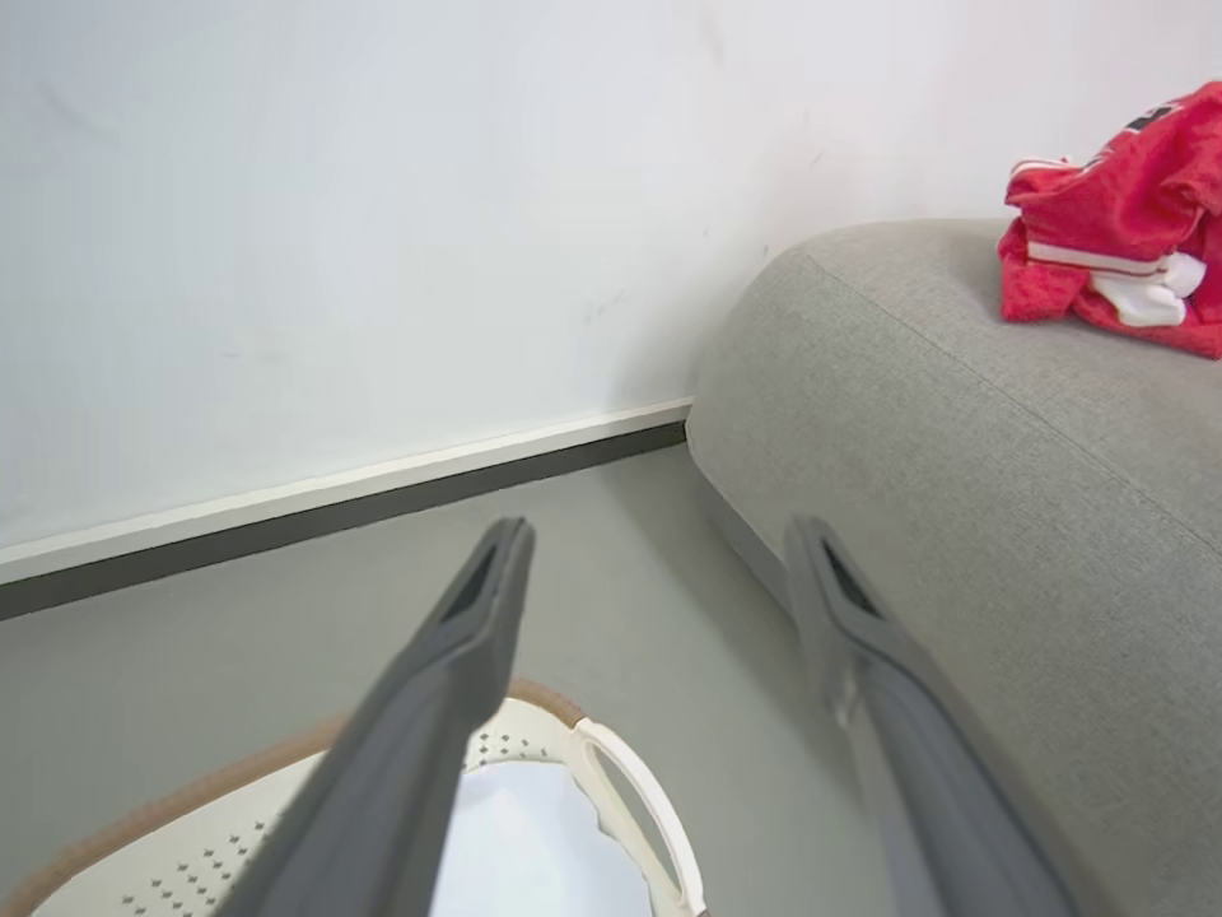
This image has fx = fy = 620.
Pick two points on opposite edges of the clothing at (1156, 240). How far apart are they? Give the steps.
Physical size ≈ 14.3 cm
Opposite edges: (1134, 121), (1176, 347)
Size in pixels = sqrt((1176 - 1134)^2 + (347 - 121)^2) = 230 px
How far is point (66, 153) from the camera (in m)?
0.321
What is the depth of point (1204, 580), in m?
0.312
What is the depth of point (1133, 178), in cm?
35.7
